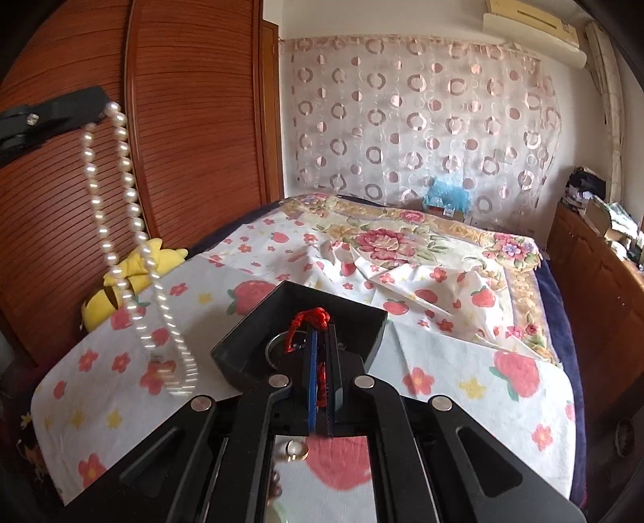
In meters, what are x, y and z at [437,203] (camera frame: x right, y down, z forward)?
(0.894, -0.516, 1.699)

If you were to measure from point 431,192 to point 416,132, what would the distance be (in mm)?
494

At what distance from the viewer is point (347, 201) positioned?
4.620 ft

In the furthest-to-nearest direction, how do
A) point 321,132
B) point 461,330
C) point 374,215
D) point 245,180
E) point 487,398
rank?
point 321,132 → point 374,215 → point 245,180 → point 461,330 → point 487,398

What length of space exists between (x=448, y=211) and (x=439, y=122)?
69.8 centimetres

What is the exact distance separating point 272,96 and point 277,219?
1471 millimetres

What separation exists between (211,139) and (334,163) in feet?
4.330

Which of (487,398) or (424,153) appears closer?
(487,398)

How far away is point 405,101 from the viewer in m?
1.485

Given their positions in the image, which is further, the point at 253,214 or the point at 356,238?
the point at 253,214

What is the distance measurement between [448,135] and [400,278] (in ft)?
4.674

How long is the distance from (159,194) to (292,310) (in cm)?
81.7

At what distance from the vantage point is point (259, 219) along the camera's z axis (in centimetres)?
111.7

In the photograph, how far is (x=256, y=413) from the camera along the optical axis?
2.49 inches

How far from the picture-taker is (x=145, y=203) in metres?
0.717

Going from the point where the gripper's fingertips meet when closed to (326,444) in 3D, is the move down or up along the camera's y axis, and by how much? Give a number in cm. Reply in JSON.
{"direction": "down", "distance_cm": 11.9}

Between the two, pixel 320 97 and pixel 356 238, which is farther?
pixel 320 97

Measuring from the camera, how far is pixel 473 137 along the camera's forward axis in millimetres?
1395

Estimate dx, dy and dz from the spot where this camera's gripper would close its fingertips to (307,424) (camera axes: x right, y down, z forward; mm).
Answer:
(-5, 11, -63)

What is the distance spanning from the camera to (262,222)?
109.4 cm

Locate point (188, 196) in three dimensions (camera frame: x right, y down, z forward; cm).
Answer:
(-55.3, -31.2, 89.6)

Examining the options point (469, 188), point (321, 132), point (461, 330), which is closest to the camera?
point (461, 330)

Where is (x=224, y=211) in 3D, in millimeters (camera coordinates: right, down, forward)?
(-466, -292, 1118)

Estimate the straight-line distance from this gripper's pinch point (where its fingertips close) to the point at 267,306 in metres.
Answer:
0.152

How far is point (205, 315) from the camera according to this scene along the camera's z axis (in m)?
0.324

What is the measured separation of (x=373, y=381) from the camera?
0.078m

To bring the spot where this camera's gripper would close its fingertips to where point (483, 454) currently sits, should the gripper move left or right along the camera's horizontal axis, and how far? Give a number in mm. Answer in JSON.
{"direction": "right", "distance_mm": 44}
